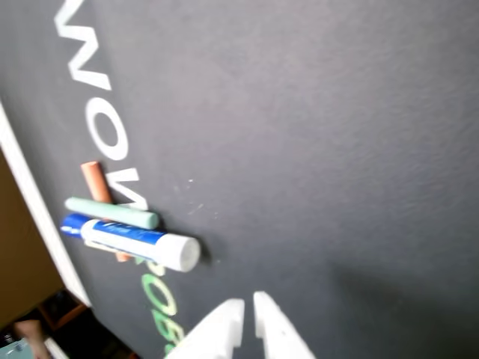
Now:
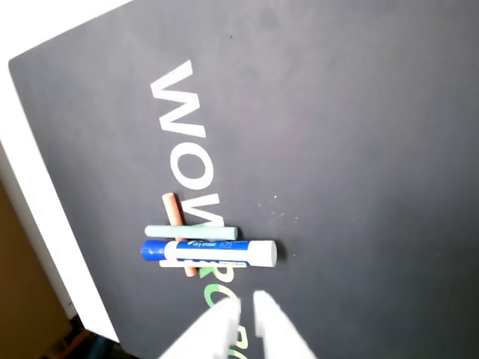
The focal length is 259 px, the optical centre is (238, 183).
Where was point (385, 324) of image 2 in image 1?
out of view
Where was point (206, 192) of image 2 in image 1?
[126, 165]
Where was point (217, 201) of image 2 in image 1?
[136, 178]
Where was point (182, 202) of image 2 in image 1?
[107, 174]
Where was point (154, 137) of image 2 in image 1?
[69, 90]
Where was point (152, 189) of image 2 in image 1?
[80, 155]
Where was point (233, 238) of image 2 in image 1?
[149, 227]
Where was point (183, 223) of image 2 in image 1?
[111, 199]
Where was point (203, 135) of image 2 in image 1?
[110, 88]
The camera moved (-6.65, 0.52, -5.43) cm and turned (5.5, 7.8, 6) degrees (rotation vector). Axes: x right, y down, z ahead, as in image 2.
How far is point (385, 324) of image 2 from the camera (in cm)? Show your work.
In image 1: out of view, so can't triangulate
Estimated depth ≈ 18.2 cm
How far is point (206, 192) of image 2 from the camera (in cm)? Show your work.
In image 1: (126, 165)
Lens distortion: small
Without the rotation = (126, 165) rotated by (-5.5, -7.8, -6) degrees = (81, 204)
Shift in x = 81 - 206 = -125 px
Pixels from centre = 81 - 238 = -157 px
Depth = (focal length * move right - pixels from centre * move ahead) / shift = (259 * (-6.65) - (-157) * (-5.43)) / (-125) = (-1722.35 - 852.51) / (-125) = -2574.86 / (-125) = 20.6 cm
